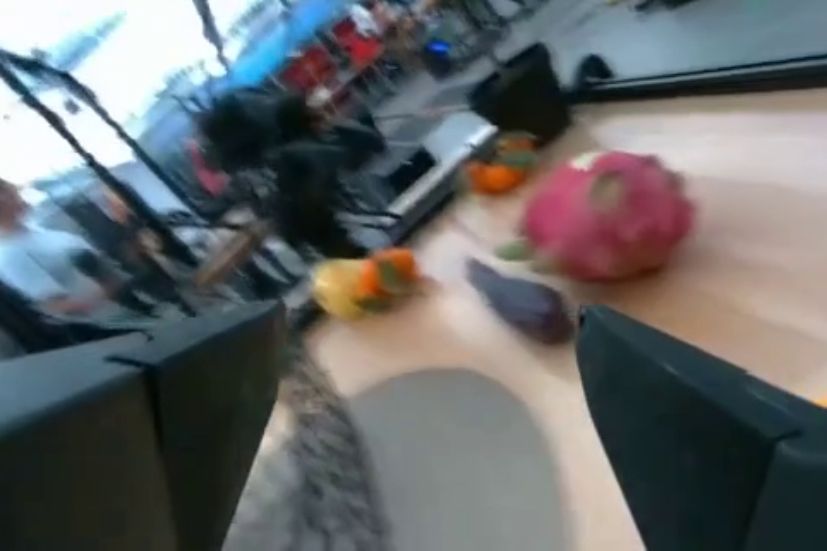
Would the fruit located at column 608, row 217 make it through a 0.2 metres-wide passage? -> yes
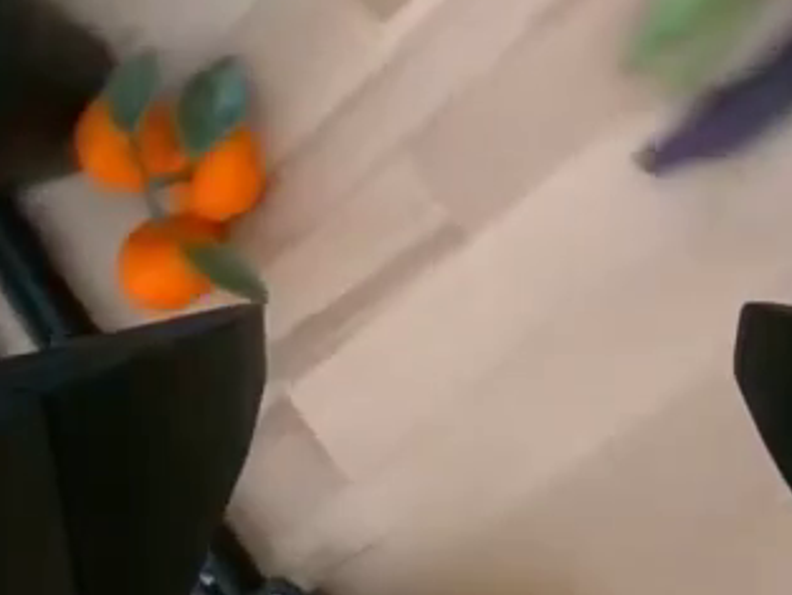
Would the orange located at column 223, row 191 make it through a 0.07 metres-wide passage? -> yes
